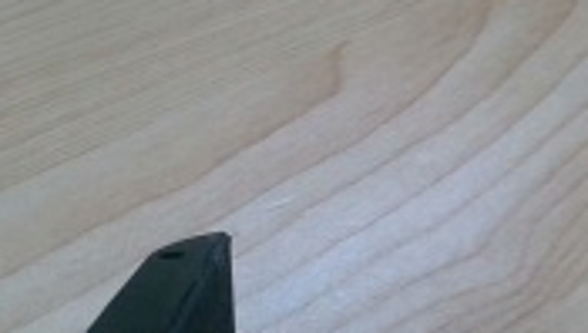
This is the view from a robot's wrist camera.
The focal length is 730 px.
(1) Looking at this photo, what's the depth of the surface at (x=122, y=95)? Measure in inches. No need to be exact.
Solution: 7
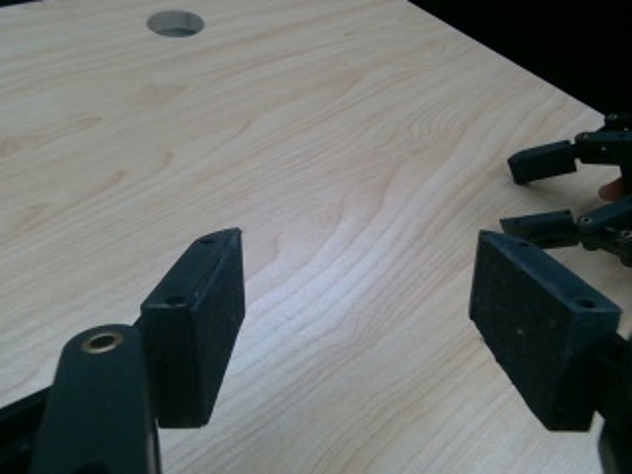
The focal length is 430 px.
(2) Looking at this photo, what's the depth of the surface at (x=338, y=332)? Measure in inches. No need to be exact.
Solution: 9
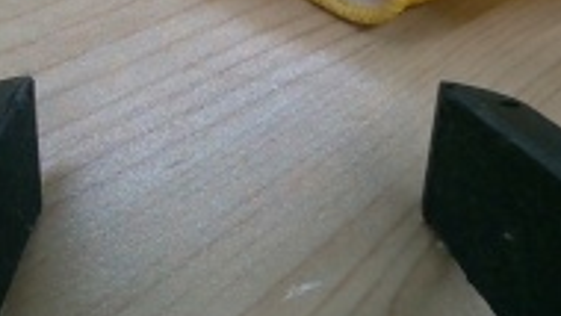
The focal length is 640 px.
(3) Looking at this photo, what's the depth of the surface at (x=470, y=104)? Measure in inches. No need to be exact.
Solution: 3
